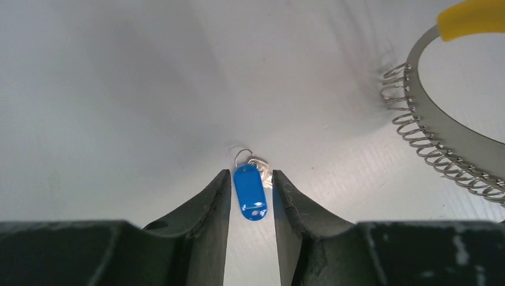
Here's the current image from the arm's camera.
Prompt: How long is the blue tag at its longest point?
a) 1 inch
b) 2 inches
Response: b)

Prompt: What's the depth of the silver coil in this frame?
a) 9 inches
b) 5 inches
c) 16 inches
d) 3 inches
Response: a)

Prompt: teleop here, will the blue tag fit between the pads at 2 inches open?
a) Yes
b) No
Response: a)

